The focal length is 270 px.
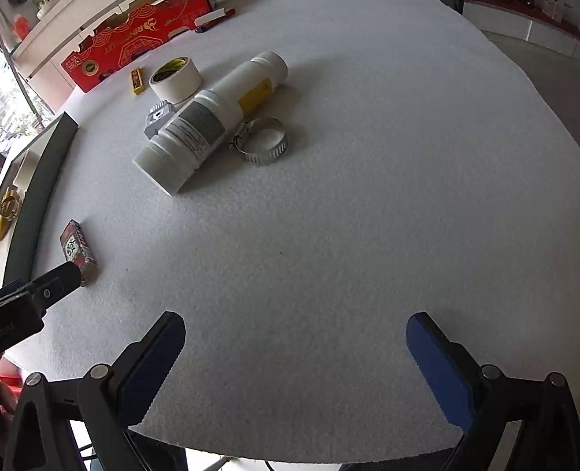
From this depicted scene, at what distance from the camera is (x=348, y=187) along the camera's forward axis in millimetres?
151

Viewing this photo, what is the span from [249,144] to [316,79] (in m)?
0.086

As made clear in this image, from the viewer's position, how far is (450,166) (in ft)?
0.467

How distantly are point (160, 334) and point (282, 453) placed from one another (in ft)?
0.264

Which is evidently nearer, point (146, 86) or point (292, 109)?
point (292, 109)

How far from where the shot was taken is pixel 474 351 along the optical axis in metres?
0.100

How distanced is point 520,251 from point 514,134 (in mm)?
98

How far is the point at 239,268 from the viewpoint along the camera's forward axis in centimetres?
14.5

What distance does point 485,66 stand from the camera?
17.6 cm

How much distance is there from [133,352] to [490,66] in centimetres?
34.3

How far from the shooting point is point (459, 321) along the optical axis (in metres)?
0.108

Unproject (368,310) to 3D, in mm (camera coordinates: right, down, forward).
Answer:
(37, 35, 122)

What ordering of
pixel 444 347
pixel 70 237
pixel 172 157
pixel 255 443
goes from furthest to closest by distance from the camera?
pixel 70 237, pixel 172 157, pixel 255 443, pixel 444 347

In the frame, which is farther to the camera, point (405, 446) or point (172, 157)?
point (172, 157)

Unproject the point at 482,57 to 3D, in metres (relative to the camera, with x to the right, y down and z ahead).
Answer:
(0.199, -0.187, 0.183)

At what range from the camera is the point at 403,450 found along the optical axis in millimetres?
88

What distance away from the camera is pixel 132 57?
0.339 metres

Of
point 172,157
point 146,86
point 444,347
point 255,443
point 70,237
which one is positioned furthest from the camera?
point 146,86

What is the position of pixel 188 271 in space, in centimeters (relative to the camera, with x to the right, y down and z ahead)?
(-6.0, 2.1, 15.1)

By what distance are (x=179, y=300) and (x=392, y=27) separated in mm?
336

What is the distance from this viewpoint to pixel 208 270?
0.148 m

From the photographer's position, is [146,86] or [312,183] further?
[146,86]

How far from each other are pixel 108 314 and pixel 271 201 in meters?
0.137
